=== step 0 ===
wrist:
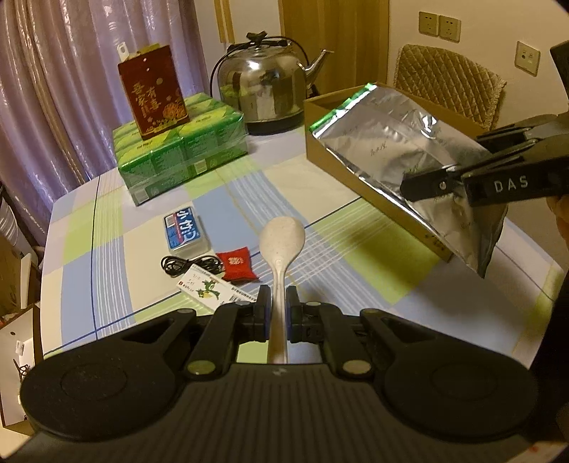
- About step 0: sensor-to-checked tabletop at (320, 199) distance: 444 mm
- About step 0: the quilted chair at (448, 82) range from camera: 666 mm
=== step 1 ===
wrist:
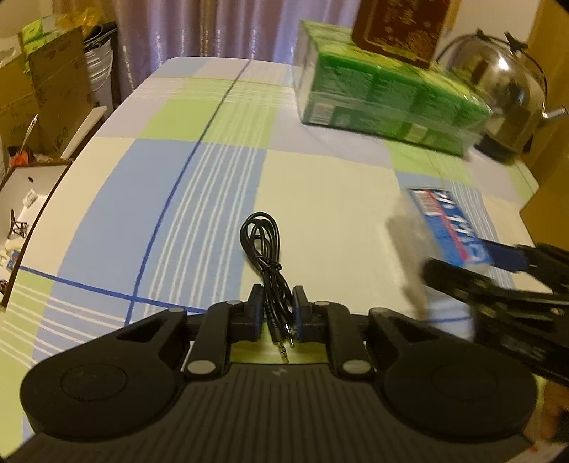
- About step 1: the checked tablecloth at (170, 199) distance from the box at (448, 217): 224 mm
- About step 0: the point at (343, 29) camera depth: 692 mm
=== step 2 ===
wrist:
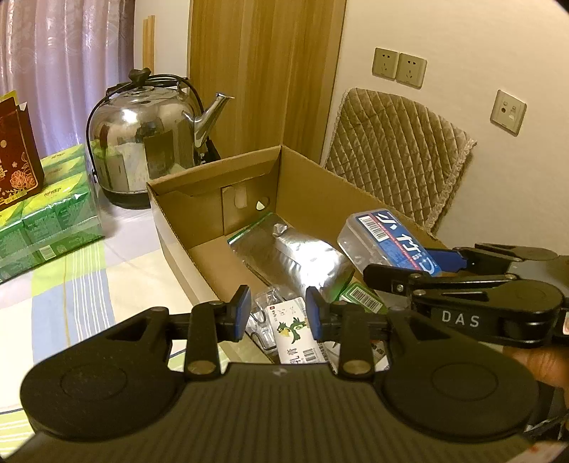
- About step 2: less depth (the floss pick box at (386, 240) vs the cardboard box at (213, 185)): the floss pick box
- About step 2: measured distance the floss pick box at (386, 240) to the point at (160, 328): 171 mm
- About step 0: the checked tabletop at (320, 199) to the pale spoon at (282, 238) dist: 283 mm
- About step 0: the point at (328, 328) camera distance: 82 mm
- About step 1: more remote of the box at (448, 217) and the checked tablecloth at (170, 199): the checked tablecloth
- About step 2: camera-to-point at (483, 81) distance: 436 mm
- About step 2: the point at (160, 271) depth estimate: 350 mm
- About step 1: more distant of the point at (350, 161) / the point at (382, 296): the point at (350, 161)
